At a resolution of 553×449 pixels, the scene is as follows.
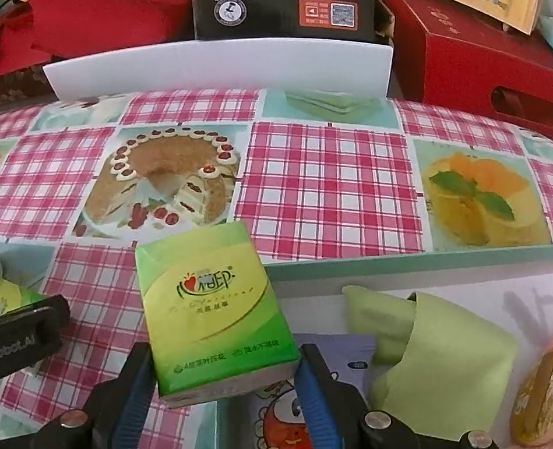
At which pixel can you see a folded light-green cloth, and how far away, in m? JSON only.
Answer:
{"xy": [436, 346], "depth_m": 0.124}

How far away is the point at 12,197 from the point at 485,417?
0.360 meters

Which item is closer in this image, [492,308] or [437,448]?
[437,448]

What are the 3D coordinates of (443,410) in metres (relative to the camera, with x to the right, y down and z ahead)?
(0.072, 0.073, 0.122)

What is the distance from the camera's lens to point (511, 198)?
0.766ft

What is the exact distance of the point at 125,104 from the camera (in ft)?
1.010

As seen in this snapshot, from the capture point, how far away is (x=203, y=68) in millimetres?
341

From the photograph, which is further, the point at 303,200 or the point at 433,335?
the point at 303,200

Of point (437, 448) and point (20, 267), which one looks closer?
point (437, 448)

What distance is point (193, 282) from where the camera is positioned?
116 mm

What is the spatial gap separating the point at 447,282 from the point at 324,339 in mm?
85

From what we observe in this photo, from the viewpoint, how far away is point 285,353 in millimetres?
102

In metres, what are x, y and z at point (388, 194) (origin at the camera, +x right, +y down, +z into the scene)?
(0.077, -0.021, 0.236)

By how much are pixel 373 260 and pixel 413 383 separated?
0.208ft

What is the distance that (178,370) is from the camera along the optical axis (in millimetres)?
97

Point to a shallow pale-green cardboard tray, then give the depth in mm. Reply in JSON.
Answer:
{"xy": [436, 257], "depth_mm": 174}

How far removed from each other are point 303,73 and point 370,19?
3.59 inches

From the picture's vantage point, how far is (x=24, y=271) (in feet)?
0.680

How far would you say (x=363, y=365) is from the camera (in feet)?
0.468
